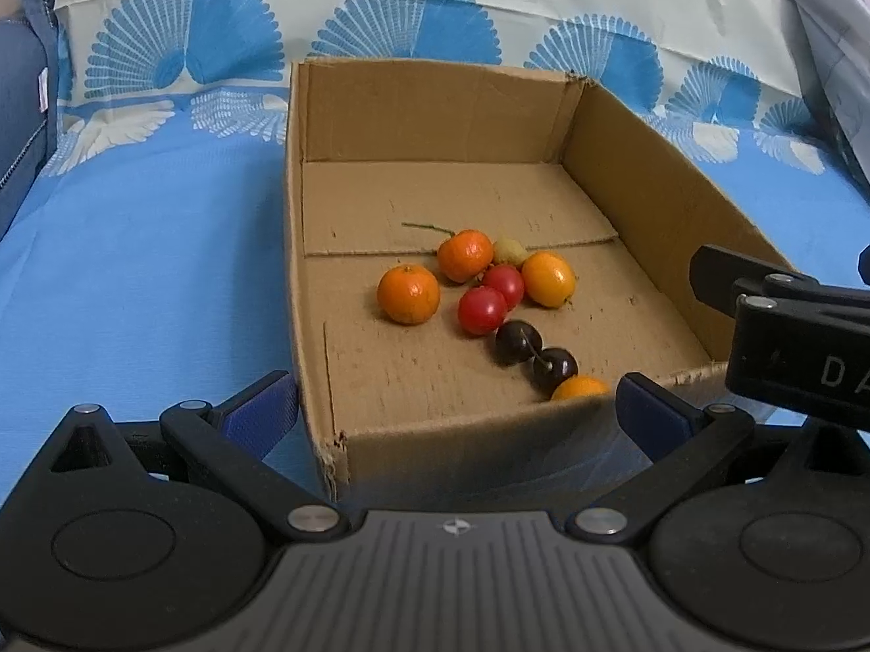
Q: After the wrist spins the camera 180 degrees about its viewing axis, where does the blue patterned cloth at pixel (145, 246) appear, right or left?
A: right
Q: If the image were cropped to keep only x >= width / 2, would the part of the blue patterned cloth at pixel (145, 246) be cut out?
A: yes
